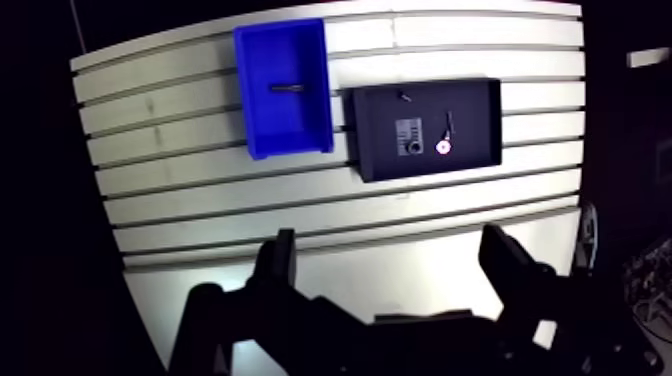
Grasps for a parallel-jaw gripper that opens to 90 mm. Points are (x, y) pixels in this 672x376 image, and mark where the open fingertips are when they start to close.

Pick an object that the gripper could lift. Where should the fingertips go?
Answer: [[477, 121], [506, 119]]

